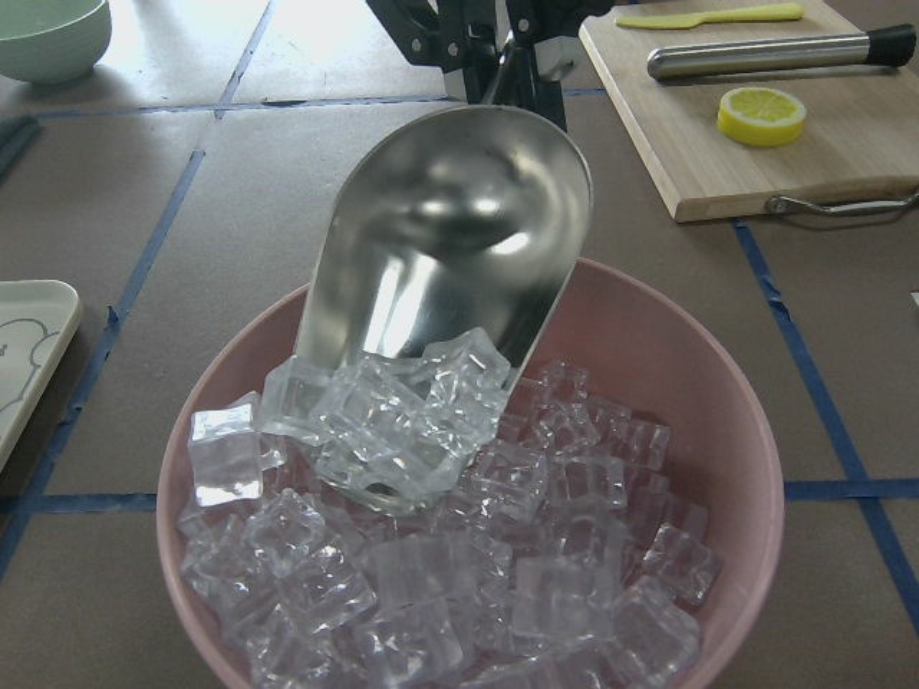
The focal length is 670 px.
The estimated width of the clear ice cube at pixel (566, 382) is 0.020 meters.
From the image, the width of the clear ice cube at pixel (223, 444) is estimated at 0.023 meters.
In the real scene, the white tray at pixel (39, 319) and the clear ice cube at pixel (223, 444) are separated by 0.266 meters, point to point.
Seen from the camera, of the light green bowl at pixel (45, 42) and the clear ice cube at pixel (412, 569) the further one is the light green bowl.
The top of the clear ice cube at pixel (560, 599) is 0.079 meters above the tabletop.
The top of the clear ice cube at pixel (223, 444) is 0.103 meters above the tabletop.
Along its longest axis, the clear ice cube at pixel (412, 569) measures 0.033 meters.
